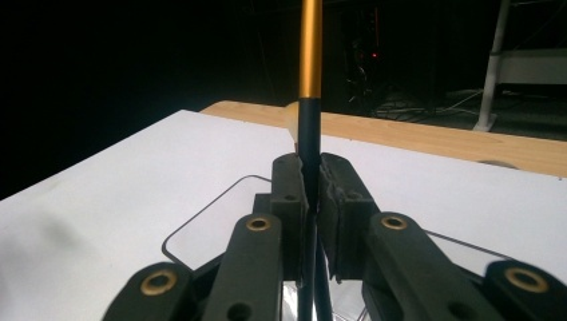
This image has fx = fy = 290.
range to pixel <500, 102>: 1.636 meters
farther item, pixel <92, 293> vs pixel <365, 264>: Pixel <92, 293>
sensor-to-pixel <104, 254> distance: 0.285 meters
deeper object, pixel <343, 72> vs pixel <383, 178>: Pixel <343, 72>
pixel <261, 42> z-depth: 1.390 meters
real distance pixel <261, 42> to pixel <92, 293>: 1.332 meters
